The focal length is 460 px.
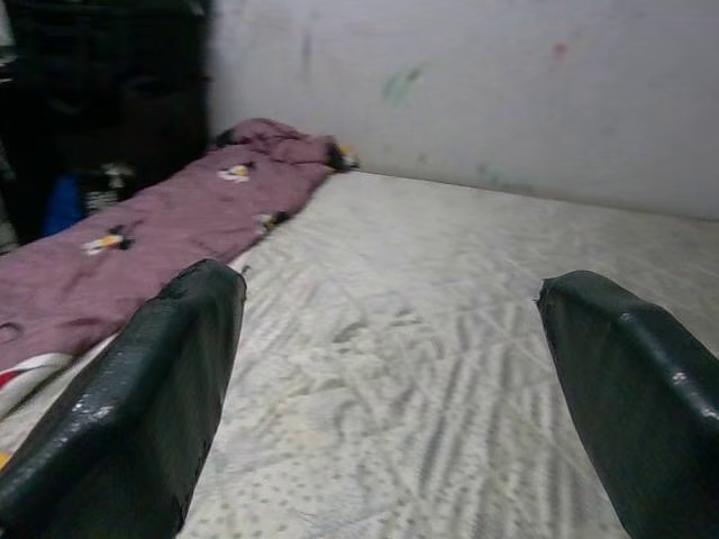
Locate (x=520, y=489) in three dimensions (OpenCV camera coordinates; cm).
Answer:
(17.8, 24.3, 49.7)

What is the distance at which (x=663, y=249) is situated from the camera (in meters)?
1.010

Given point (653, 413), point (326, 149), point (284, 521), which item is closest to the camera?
point (653, 413)

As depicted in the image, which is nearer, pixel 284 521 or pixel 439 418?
pixel 284 521

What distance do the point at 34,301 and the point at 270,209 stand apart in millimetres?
511

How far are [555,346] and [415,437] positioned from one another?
49.4 cm

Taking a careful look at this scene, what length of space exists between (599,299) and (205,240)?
956 millimetres

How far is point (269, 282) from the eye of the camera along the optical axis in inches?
33.99

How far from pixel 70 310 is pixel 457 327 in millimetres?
619

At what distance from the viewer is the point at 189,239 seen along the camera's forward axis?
0.964 m

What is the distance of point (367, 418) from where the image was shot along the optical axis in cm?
57.8

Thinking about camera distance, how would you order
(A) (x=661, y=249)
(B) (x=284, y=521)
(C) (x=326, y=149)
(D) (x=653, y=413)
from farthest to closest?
1. (C) (x=326, y=149)
2. (A) (x=661, y=249)
3. (B) (x=284, y=521)
4. (D) (x=653, y=413)

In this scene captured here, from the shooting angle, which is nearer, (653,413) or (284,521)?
(653,413)

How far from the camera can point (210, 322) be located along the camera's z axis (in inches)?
2.99

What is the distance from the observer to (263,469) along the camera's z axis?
0.510m

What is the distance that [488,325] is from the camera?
75.6 centimetres

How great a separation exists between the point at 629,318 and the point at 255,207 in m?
1.085

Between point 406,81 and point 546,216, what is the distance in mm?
548

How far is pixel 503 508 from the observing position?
0.476 meters

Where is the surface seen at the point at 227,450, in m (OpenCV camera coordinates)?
(-0.151, 0.216, 0.532)

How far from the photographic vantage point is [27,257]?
912mm

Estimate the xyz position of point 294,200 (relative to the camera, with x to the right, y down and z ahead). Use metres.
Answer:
(-0.158, -0.166, 1.162)

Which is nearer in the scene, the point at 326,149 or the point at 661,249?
the point at 661,249
